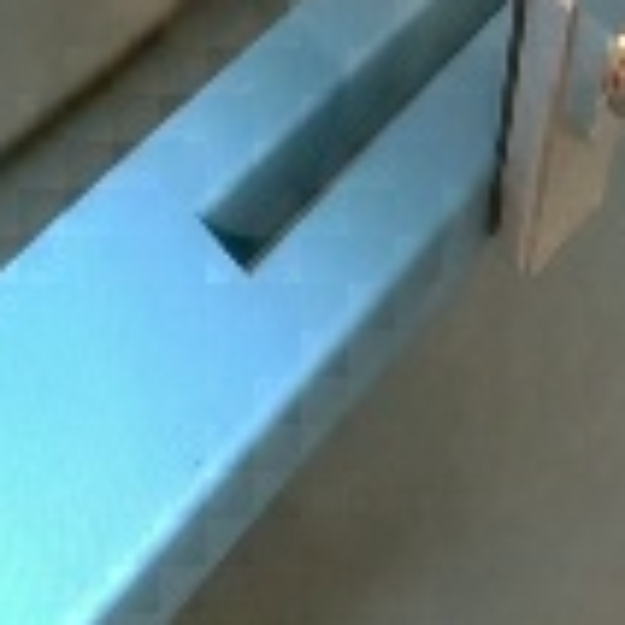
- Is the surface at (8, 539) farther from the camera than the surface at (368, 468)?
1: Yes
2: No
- 2
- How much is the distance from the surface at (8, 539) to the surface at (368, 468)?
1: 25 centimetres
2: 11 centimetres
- 2
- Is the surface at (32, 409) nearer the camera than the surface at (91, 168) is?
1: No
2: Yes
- 2
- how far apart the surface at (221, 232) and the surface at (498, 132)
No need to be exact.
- 4 centimetres
